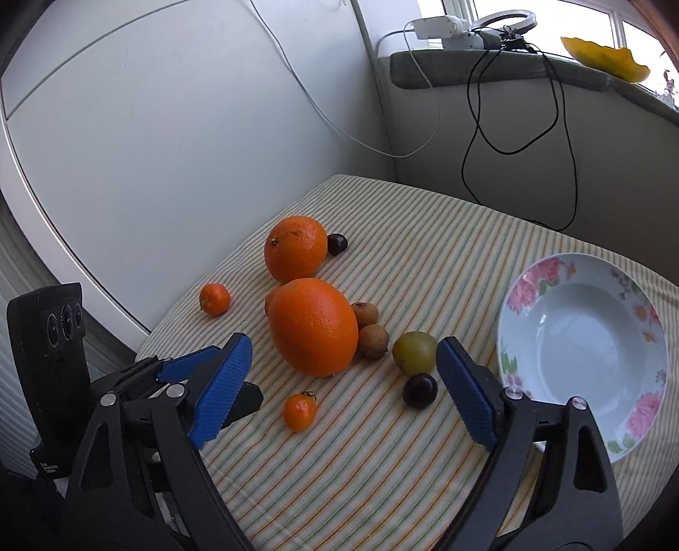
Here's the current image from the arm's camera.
Should I tell someone to clear more table space for the large orange at x=312, y=320 than for the dark round fruit at x=420, y=389?
[A] no
[B] yes
B
If a tape measure were stretched from the large orange at x=312, y=320 to the dark round fruit at x=420, y=389, which way would it unroll in the image, left or right?
[A] right
[B] left
A
Tapping the dark round fruit at x=420, y=389 on its left side as the camera sees it: will that move the dark round fruit at x=420, y=389 away from the large orange at x=312, y=320?
[A] no
[B] yes
B
